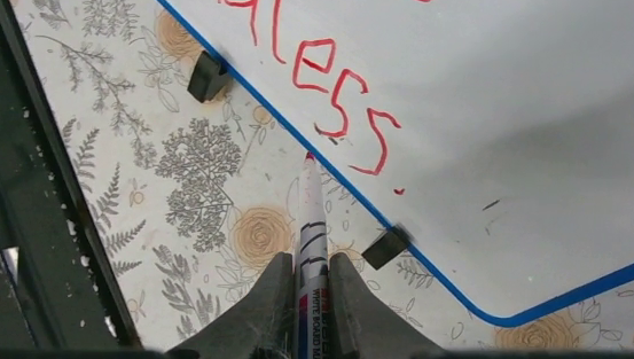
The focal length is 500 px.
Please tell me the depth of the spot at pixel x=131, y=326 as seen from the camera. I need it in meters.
roughly 0.332 meters
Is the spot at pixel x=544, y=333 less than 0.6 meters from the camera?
yes
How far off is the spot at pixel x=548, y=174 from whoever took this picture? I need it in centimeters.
roughly 18.6 centimeters
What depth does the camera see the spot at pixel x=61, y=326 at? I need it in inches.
roughly 13.4 inches
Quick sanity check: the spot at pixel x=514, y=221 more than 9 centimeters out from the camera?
yes
